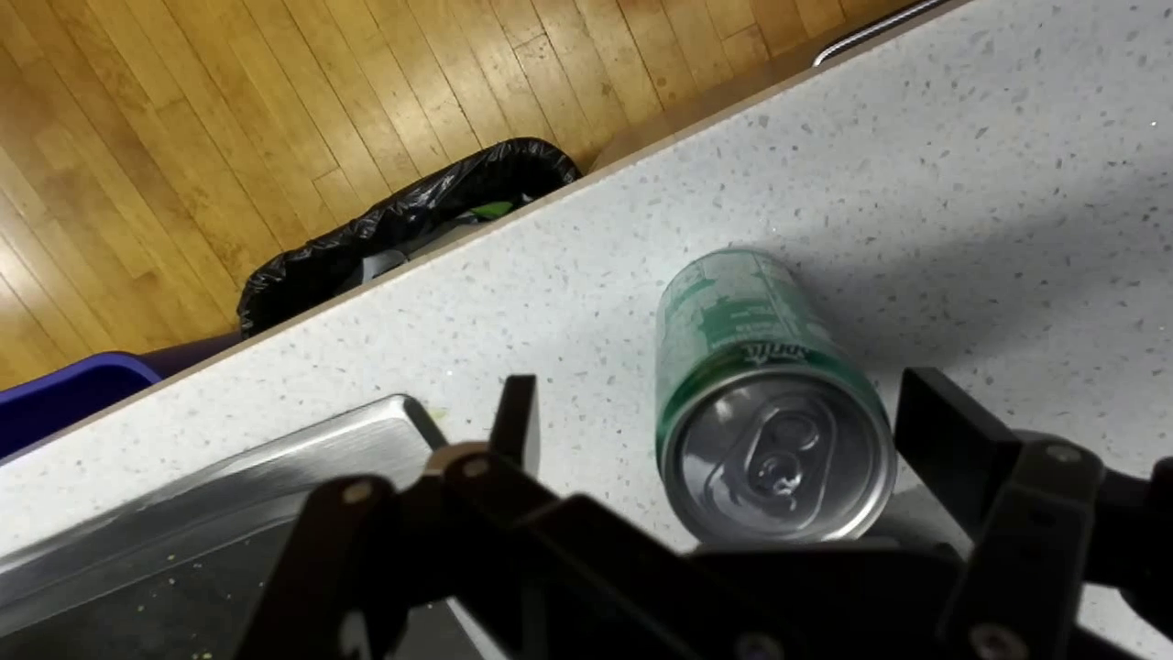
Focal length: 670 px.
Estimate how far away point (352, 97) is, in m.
1.08
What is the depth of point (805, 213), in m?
0.24
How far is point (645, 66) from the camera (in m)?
1.01
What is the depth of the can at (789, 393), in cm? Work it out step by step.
Real size ≈ 5.3 cm
Endpoints: (654, 401), (876, 389)
Apparent size = √((876 − 654)² + (401 − 389)²) = 222 px
Distance from the camera = focal length × real size / apparent size = 670 × 5.3 / 222 = 16.0 cm
